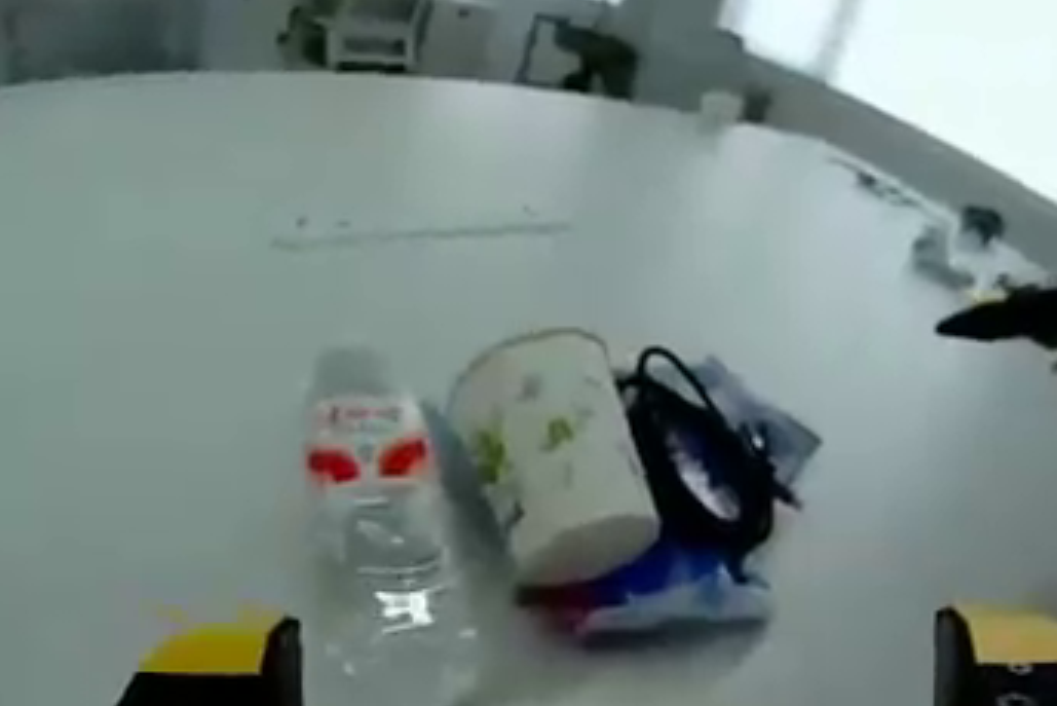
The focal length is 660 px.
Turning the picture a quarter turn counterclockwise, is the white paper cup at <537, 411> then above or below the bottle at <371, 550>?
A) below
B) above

B)

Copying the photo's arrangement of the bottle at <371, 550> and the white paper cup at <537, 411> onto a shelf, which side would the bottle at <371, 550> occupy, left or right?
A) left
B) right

A)

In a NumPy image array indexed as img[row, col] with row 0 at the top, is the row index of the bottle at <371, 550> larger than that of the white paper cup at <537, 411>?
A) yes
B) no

A)

